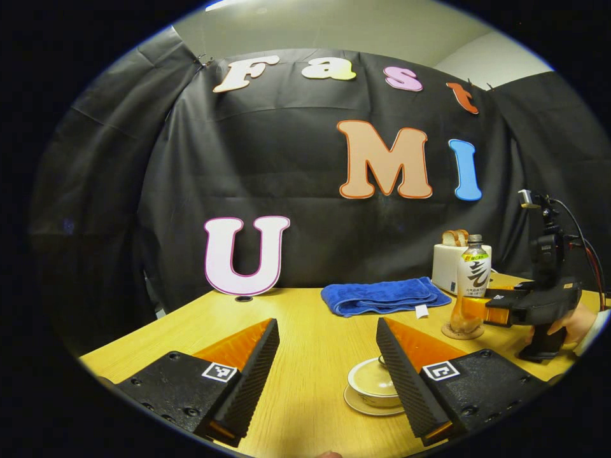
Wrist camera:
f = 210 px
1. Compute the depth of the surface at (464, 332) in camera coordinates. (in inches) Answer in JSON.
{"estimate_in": 9.1}
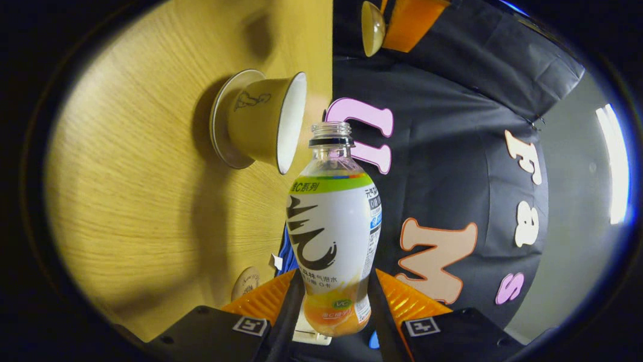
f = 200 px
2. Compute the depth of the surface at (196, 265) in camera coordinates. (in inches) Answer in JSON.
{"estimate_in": 5.9}
